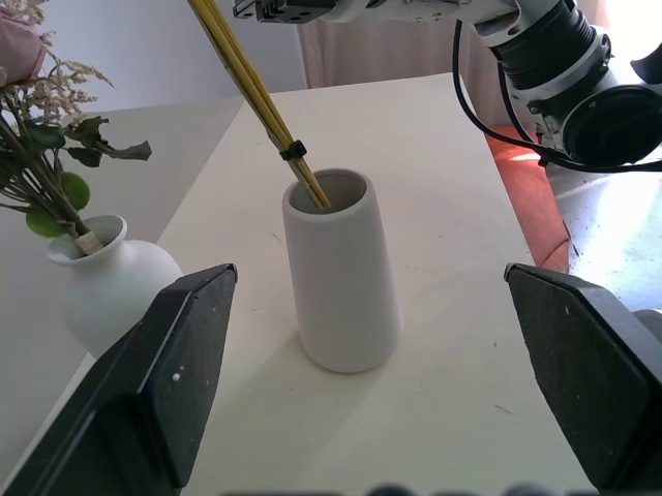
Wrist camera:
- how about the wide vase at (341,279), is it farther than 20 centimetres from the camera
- yes
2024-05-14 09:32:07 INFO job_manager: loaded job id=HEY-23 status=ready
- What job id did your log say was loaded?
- HEY-23
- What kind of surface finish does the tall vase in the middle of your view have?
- Plain, smooth and matte
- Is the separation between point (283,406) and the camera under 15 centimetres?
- no
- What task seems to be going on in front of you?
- A robot arm seems to be putting a bundle of thin sticks into a vase or taking it out.
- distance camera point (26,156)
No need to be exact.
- 23 centimetres
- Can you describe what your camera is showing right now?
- Between my dark gripper fingers, a tall white vase stands on a pale table with thin yellowish sticks in its opening, with a round white vase of flowers to the left and another robot arm at the top right.
